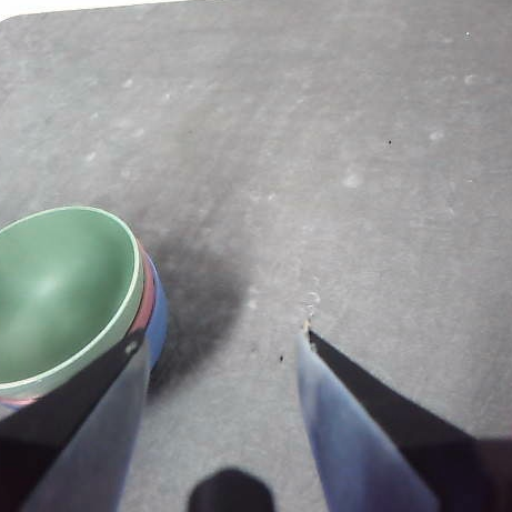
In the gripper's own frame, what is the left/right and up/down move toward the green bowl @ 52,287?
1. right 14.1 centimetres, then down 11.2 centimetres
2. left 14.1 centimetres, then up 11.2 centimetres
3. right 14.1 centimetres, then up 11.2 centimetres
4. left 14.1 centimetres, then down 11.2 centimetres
4. left 14.1 centimetres, then down 11.2 centimetres
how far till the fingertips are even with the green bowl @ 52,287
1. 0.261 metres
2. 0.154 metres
1. 0.261 metres
